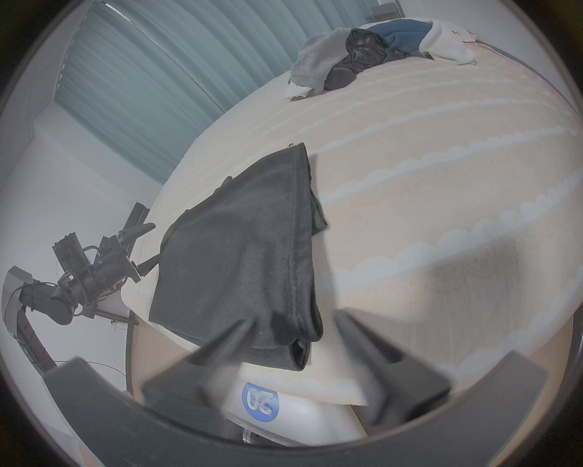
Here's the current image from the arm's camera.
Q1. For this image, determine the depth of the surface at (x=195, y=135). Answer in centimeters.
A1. 140.3 cm

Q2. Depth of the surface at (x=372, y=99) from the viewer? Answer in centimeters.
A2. 17.6 cm

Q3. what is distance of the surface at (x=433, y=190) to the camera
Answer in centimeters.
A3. 9.2 cm

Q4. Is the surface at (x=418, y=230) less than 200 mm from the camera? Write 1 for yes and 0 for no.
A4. 1

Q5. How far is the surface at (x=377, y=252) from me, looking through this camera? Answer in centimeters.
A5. 9.9 cm

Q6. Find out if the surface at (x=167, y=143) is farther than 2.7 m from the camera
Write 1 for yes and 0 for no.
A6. 0

